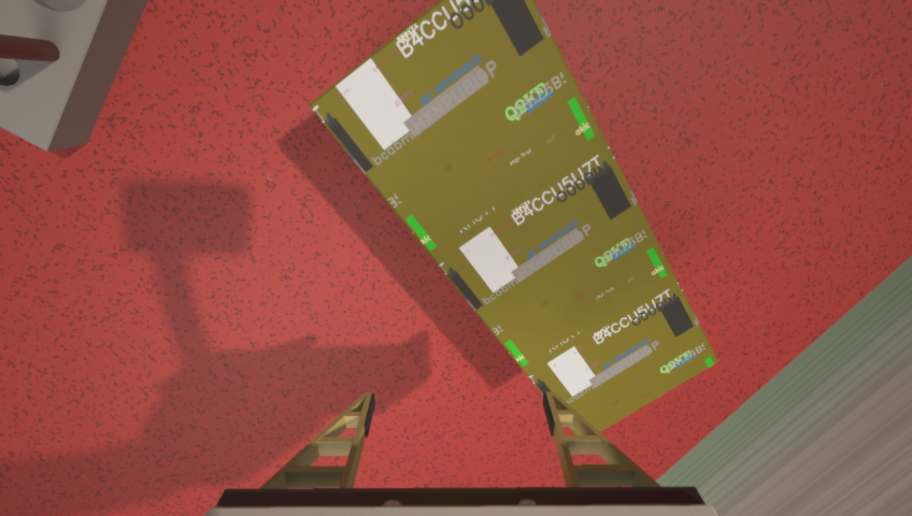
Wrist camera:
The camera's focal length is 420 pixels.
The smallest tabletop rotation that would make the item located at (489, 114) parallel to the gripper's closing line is 56 degrees.
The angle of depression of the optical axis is 66 degrees.
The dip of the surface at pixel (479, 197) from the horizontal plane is 0 degrees.
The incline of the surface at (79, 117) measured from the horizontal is 90 degrees.
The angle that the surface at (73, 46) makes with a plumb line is 90 degrees.
